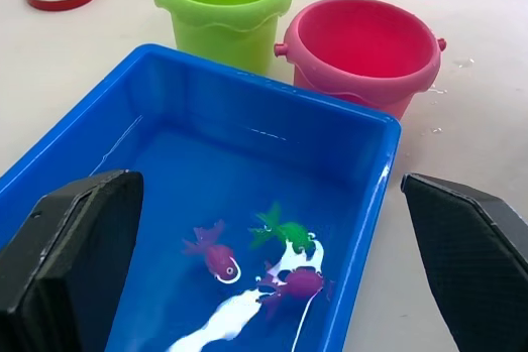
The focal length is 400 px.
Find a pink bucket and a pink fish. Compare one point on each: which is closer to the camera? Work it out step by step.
Pink bucket: pixel (362, 51), depth: about 33.4 cm
Pink fish: pixel (221, 263), depth: about 24.4 cm
Compare the depths: 24.4 < 33.4
Answer: pink fish
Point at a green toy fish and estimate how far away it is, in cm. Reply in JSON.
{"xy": [291, 231], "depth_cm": 26.1}
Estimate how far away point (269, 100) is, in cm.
26.9
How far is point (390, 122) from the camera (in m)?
0.246
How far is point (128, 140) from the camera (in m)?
0.285
